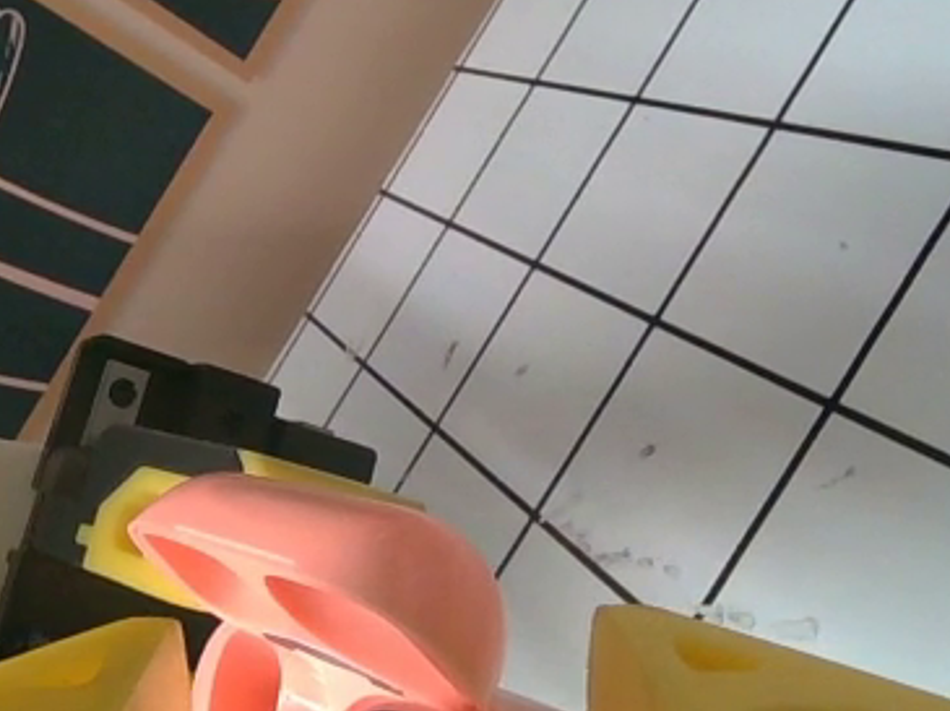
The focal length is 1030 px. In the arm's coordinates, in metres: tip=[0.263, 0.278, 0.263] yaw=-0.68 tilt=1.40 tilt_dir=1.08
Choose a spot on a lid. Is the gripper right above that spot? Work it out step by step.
Lid: at (357, 579)
Where the gripper would land: below the picture
Gap right in the picture: about -0.009 m
Gap up in the picture: about 0.014 m
Picture right, in the arm's axes = (cos(yaw), sin(yaw)) = (cos(-0.68), sin(-0.68)) = (0.778, -0.629)
Picture up, in the arm's axes = (-sin(yaw), cos(yaw)) = (0.629, 0.778)
Move = gap right * picture right + gap up * picture up = -0.009 * (0.778, -0.629) + 0.014 * (0.629, 0.778) = (0.002, 0.017) m
Goal = tip + move = (0.263, 0.278) + (0.002, 0.017) = (0.265, 0.295) m
Distance to move = sqrt(0.002^2 + 0.017^2) = 0.017 m
Lined up (within 0.02 m)? 0.017 < 0.02, so yes
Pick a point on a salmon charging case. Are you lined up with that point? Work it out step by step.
Salmon charging case: at (352, 704)
Where the gripper would land: below the picture
Gap right in the picture: about -0.023 m
Gap up in the picture: about 0.010 m
Picture right, in the arm's axes = (cos(yaw), sin(yaw)) = (cos(-0.68), sin(-0.68)) = (0.778, -0.629)
Picture up, in the arm's axes = (-sin(yaw), cos(yaw)) = (0.629, 0.778)
Move = gap right * picture right + gap up * picture up = -0.023 * (0.778, -0.629) + 0.010 * (0.629, 0.778) = (-0.012, 0.022) m
Goal = tip + move = (0.263, 0.278) + (-0.012, 0.022) = (0.251, 0.300) m
Distance to move = sqrt((-0.012)^2 + 0.022^2) = 0.025 m
Lined up (within 0.02 m)? 0.025 >= 0.02, so no
